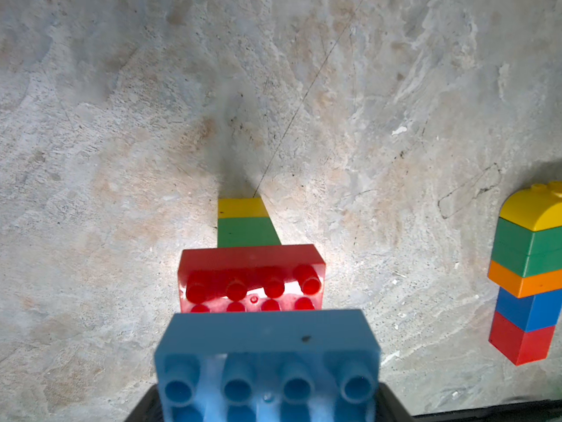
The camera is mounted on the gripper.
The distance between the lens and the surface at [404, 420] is 0.074 meters.
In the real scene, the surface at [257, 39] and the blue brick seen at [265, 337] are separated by 0.165 meters, point to point.
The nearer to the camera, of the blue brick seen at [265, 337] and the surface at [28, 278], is the blue brick seen at [265, 337].
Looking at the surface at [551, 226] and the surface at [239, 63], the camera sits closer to the surface at [239, 63].
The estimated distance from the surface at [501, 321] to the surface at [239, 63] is 0.320 meters.
